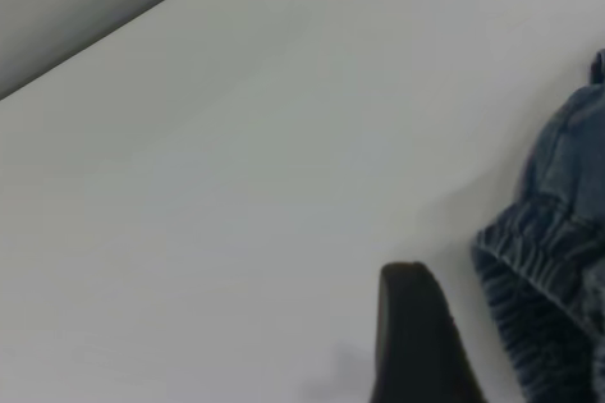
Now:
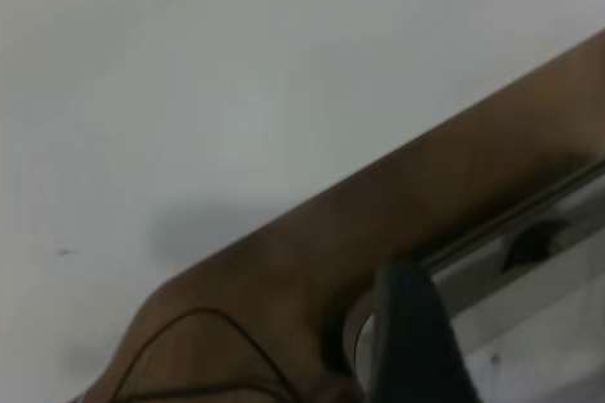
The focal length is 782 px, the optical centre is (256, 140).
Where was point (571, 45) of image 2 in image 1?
out of view
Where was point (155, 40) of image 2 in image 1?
out of view
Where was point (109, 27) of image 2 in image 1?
out of view
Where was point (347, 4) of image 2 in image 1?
out of view
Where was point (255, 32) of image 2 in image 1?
out of view
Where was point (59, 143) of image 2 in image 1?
out of view
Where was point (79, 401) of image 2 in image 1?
out of view
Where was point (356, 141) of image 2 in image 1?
out of view
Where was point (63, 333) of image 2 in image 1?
out of view
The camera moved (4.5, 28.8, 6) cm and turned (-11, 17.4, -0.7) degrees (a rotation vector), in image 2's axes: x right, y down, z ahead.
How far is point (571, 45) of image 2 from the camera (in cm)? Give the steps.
In image 1: out of view, so can't triangulate
Depth by eye ≈ 38.9 cm
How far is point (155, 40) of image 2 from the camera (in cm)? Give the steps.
In image 1: out of view, so can't triangulate
Depth by eye ≈ 35.0 cm
